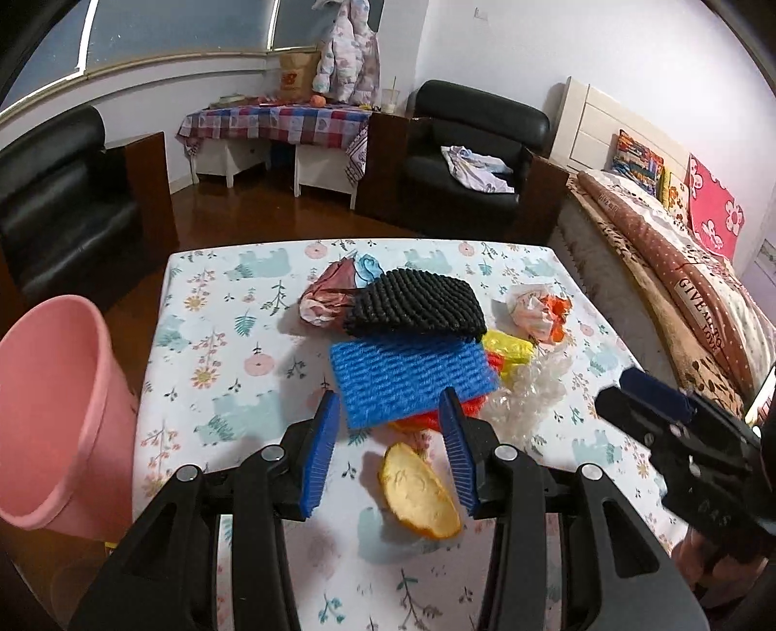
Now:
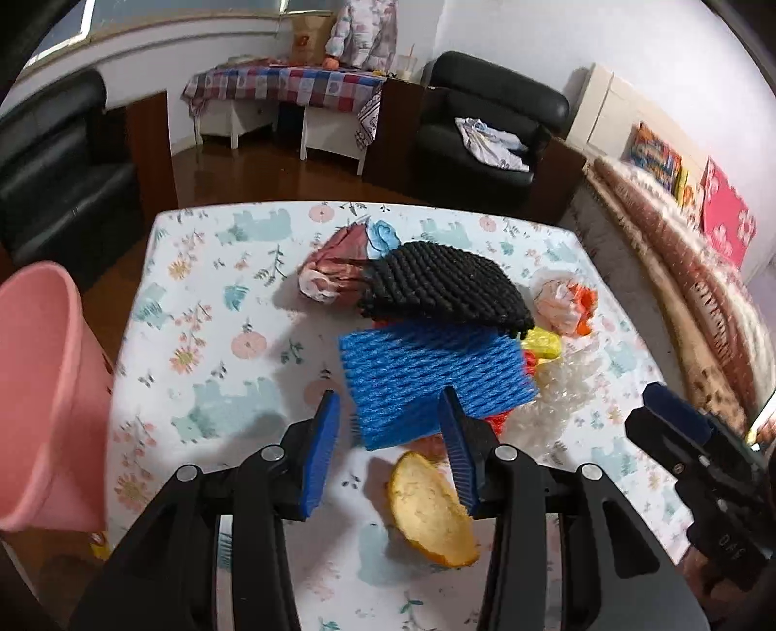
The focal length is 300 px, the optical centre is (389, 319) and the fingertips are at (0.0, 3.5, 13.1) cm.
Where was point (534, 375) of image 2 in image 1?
[503, 374]
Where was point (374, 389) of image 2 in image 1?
[362, 395]
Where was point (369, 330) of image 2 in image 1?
[355, 343]
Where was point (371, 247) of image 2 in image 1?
[358, 278]
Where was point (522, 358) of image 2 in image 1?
[485, 359]
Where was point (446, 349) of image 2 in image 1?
[419, 358]
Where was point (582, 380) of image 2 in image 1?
[553, 377]
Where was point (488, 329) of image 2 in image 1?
[451, 339]
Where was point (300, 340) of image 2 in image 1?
[303, 359]
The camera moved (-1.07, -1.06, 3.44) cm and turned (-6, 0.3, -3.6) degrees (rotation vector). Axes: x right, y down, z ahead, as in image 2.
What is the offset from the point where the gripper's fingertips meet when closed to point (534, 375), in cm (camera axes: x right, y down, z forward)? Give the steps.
Match in image 1: (503, 374)
Lens distortion: too large to triangulate
Estimated depth ≈ 16.8 cm
Right of the camera ≈ 9.0 cm
Down from the camera ≈ 3.4 cm
Offset = (right, down, depth) − fingertips = (9.0, 3.4, 16.8) − (0.0, 3.5, 13.1) = (9.0, -0.1, 3.7) cm
Would closing now pinch that exact spot? no
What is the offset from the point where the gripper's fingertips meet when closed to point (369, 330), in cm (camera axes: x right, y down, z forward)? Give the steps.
Match in image 1: (355, 343)
Lens distortion: small
Corrected for the turn = (355, 343) rotated by (6, -0.3, 3.6) degrees = (353, 309)
Disparity in y = 309 − 330 = -21 px
Pixels from centre = 309 − 319 = -10 px
Depth = (focal length × move down − pixels from centre × move ahead) / disparity = (300 × (-1.06) − (-10) × 3.44) / (-21) = (-318 − (-34.4)) / (-21) = -283.6 / (-21) = 13.5 cm
Right of the camera = (x − centre x) × depth / focal length = (369 − 389) × 13.5 / 300 = -0.9 cm
Down from the camera = (y − centre y) × depth / focal length = (330 − 319) × 13.5 / 300 = 0.5 cm
Offset = (right, down, depth) − fingertips = (-0.9, 0.5, 13.5) − (0.0, 3.5, 13.1) = (-0.9, -3.0, 0.4) cm
Would closing now pinch that exact spot? no
